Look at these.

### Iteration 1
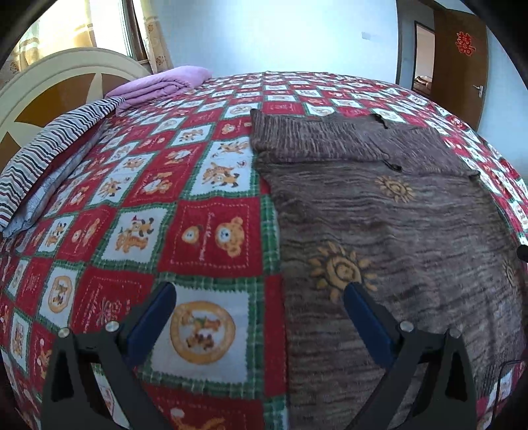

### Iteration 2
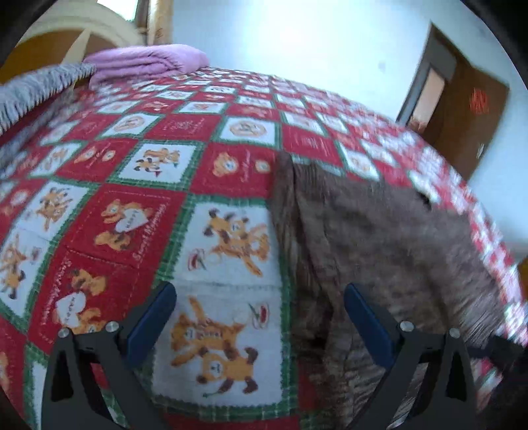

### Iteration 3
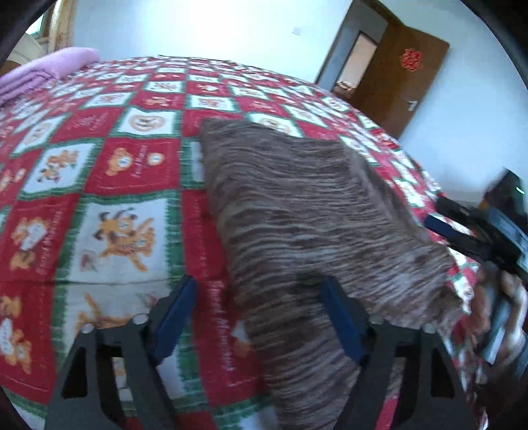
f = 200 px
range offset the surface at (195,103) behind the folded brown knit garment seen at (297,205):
15 cm.
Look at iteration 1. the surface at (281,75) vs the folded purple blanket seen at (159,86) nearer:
The folded purple blanket seen at (159,86).
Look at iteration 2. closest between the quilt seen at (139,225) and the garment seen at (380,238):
The quilt.
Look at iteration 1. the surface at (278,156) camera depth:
24 cm.
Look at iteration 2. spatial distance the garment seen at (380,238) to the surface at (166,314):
19 cm.
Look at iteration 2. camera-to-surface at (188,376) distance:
8 cm.
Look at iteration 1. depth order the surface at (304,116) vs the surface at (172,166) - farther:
The surface at (304,116).
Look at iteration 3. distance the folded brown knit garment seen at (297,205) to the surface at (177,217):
9 cm.
